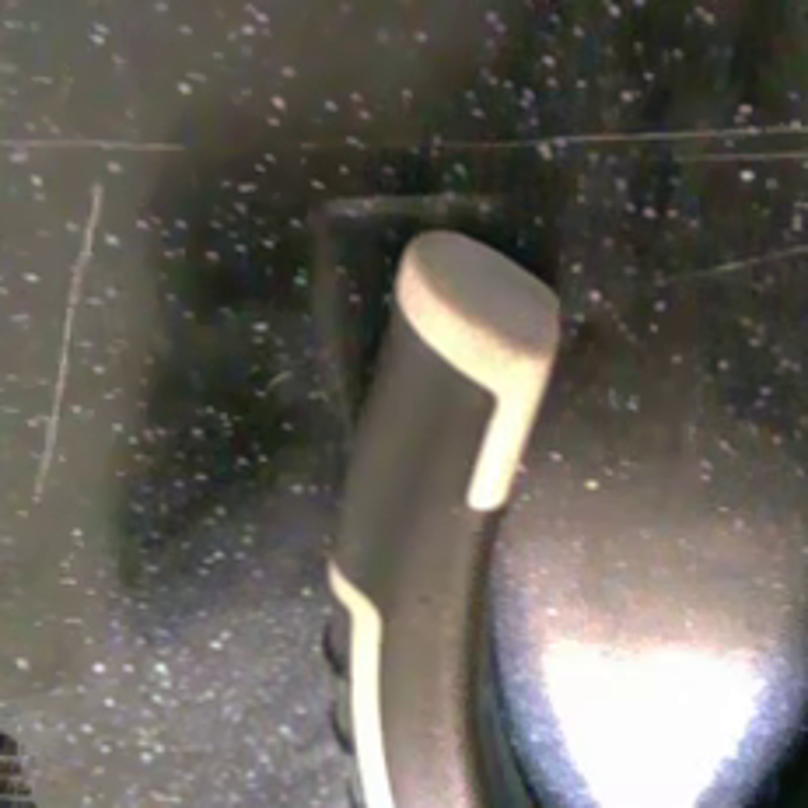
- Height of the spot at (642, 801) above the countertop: 0.00 m
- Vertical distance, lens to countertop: 0.09 m
